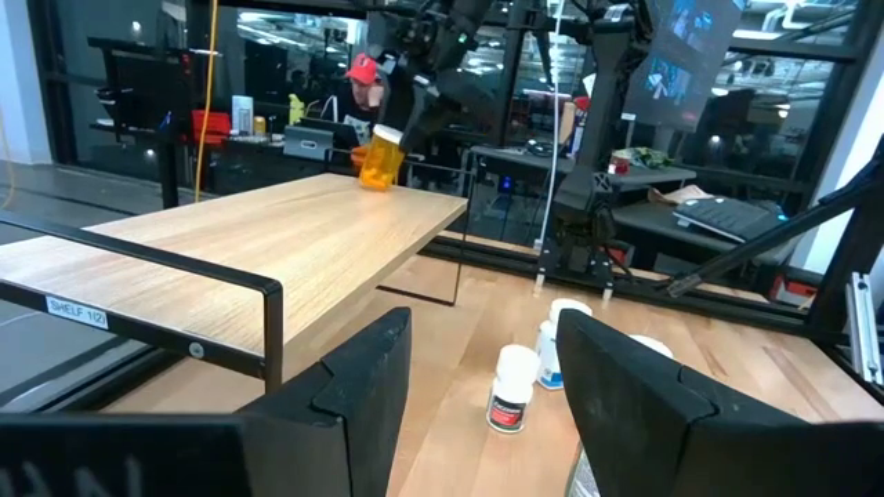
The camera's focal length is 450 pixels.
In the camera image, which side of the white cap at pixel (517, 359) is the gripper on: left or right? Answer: left
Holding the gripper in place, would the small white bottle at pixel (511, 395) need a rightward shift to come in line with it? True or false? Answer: false
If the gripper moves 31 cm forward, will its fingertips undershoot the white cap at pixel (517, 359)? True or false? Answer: false
